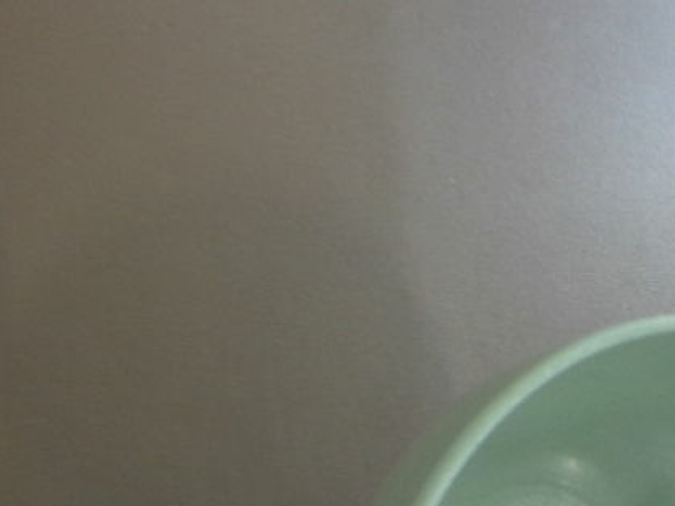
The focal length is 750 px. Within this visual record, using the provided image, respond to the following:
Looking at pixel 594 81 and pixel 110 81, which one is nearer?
pixel 110 81

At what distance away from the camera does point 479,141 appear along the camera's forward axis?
0.841ft

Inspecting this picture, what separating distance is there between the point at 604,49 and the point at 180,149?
0.524ft

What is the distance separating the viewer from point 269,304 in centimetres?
22.8

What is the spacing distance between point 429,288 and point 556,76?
90 mm

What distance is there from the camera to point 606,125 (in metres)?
0.275

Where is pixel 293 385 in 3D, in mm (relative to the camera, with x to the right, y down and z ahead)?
(-13, 40, 229)

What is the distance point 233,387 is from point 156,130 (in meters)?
0.080

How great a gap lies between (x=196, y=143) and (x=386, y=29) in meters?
0.075

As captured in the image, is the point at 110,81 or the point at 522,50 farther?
the point at 522,50

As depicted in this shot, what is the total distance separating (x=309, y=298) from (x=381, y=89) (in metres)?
0.073

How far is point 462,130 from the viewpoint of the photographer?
254 mm

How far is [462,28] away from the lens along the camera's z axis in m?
0.259

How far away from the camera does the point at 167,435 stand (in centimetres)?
21.4

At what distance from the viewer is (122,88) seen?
21.9cm

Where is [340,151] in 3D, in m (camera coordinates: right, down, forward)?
(0.001, -0.033, 0.240)

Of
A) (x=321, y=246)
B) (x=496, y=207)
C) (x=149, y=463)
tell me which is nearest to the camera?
(x=149, y=463)

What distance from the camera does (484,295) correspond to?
0.828 ft

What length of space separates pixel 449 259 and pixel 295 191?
5.6 centimetres

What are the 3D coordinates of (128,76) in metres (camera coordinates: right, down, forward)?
(-0.062, -0.053, 0.220)

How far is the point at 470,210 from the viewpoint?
0.830 ft

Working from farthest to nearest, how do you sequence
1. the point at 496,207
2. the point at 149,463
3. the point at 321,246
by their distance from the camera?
the point at 496,207, the point at 321,246, the point at 149,463

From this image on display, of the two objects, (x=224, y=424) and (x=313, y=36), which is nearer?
(x=224, y=424)
